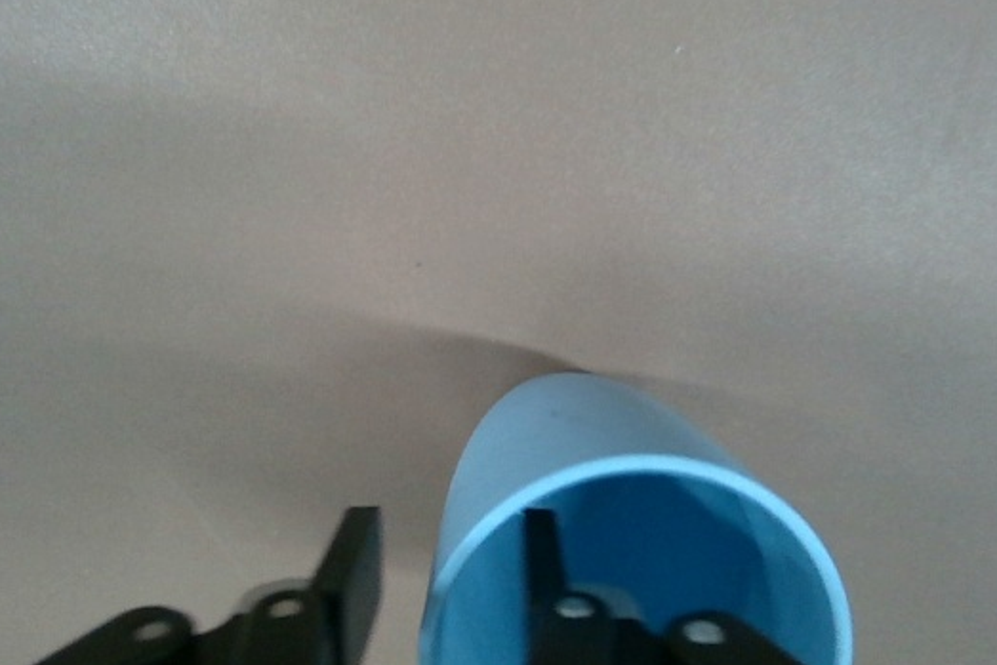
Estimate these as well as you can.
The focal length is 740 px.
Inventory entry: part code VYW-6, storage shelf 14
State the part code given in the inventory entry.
The part code is VYW-6

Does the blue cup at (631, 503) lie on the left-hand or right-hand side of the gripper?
right

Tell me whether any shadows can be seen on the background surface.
Yes, there are soft shadows on the surface.

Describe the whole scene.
A blue cup sits near the bottom of the view with its open end toward the camera, against a plain greyish-beige surface. Two black gripper fingers reach in from the bottom edge, and one of them overlaps the cup's opening. Soft shadows fall across the surface.

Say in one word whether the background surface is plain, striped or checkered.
Plain

